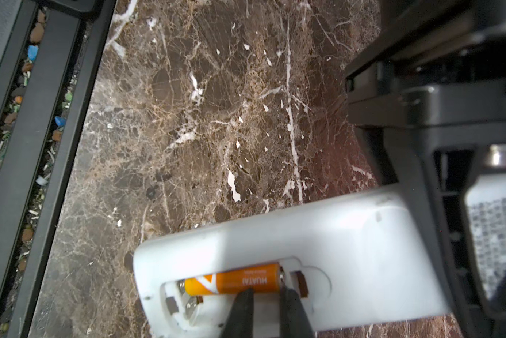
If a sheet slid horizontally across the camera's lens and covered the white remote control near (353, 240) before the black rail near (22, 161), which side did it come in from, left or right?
right
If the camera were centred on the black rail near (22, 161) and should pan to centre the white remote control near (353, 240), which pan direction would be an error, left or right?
left
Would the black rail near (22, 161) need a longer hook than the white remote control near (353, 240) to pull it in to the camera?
yes
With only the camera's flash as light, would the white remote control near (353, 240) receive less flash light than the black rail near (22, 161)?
no
